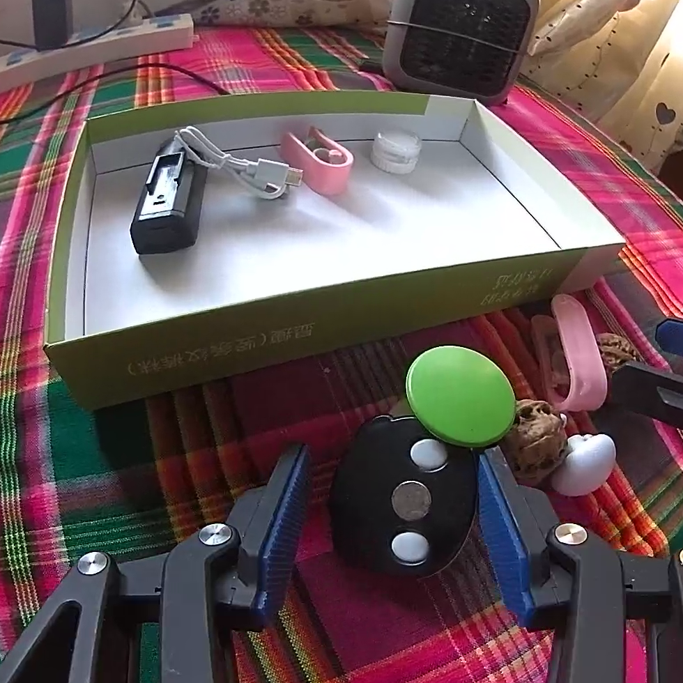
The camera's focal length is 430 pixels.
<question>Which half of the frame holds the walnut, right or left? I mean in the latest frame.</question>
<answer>right</answer>
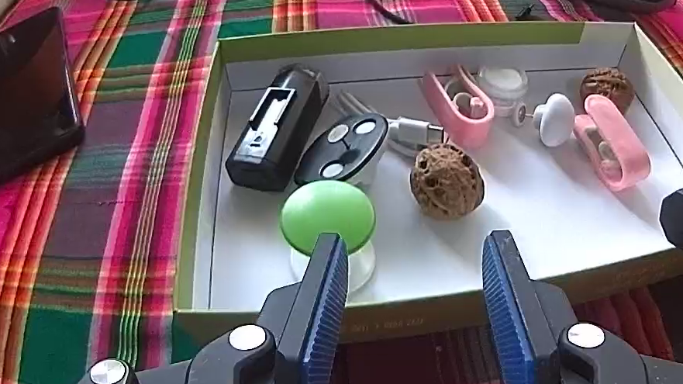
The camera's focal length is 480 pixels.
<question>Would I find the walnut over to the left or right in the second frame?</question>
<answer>right</answer>
